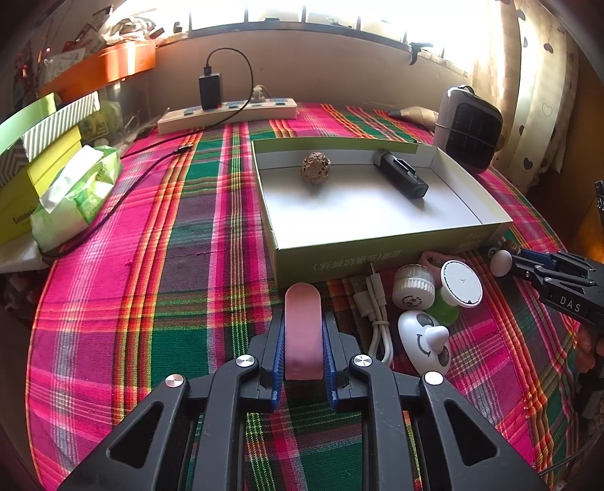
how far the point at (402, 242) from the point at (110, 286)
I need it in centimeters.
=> 20.8cm
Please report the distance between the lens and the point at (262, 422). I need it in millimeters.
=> 92mm
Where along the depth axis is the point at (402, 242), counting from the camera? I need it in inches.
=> 5.3in
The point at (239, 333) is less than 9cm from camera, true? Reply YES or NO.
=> NO
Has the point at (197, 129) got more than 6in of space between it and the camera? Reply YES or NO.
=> YES
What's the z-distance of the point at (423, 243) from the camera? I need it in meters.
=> 0.141m
